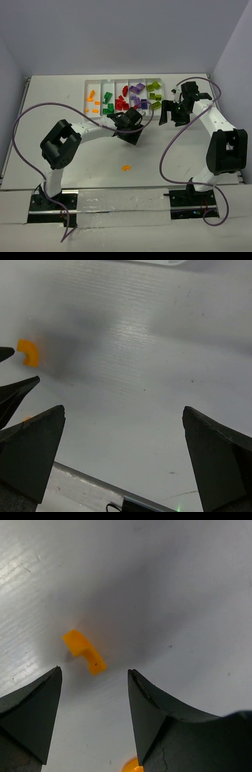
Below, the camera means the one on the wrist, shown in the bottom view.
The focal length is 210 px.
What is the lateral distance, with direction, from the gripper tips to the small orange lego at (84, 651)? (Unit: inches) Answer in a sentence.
Taken left-right from the claw, the small orange lego at (84, 651) is located 0.3 in left.
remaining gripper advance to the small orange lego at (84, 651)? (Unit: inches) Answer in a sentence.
Along the tool axis, the small orange lego at (84, 651) sits beyond the tool tip by 0.6 in.
